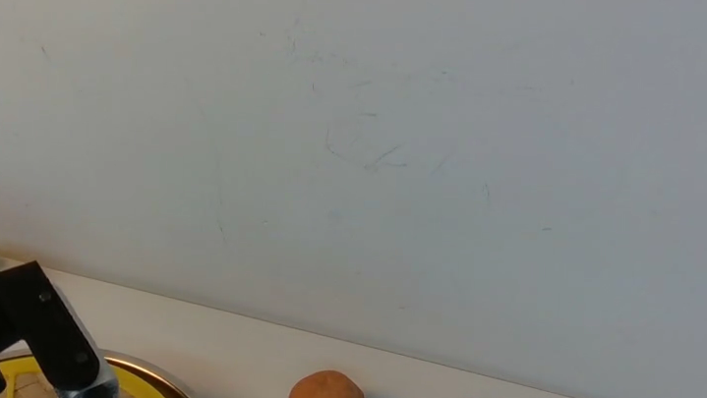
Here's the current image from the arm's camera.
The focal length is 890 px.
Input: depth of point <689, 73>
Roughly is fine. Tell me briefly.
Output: Point <689, 73> sits about 53cm away.
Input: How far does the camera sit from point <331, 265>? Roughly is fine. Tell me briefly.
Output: Looks like 72cm.
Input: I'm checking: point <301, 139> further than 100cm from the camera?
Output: No.
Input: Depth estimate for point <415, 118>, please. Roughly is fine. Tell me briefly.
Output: Its depth is about 60cm.
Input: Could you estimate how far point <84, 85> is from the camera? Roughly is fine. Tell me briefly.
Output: Approximately 67cm.
